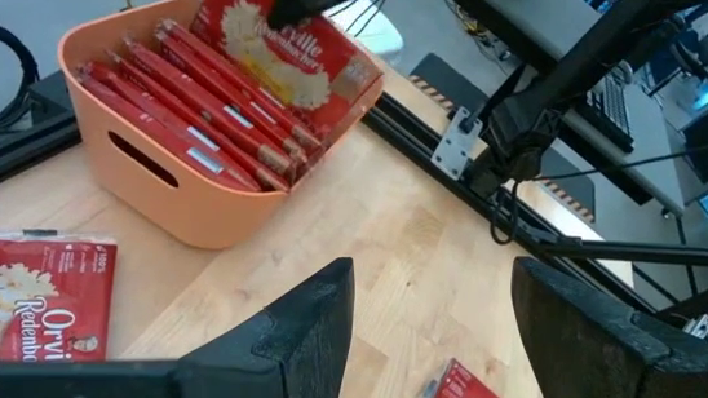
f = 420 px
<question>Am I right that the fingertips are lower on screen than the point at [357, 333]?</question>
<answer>No.</answer>
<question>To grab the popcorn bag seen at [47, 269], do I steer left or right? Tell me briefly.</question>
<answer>It's left for the popcorn bag seen at [47, 269].</answer>
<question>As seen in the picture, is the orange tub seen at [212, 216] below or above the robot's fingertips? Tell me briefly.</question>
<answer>In the picture, the orange tub seen at [212, 216] is above the robot's fingertips.</answer>
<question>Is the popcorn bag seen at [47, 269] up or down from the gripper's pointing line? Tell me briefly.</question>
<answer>It's down in the gripper's frame.</answer>
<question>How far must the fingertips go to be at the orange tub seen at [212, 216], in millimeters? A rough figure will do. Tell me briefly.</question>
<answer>Roughly 262 mm.</answer>
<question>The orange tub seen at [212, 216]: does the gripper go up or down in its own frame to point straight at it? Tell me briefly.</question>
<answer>The gripper should go down.</answer>
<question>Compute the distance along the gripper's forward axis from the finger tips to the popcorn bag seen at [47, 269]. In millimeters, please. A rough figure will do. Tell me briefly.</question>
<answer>Roughly 163 mm.</answer>
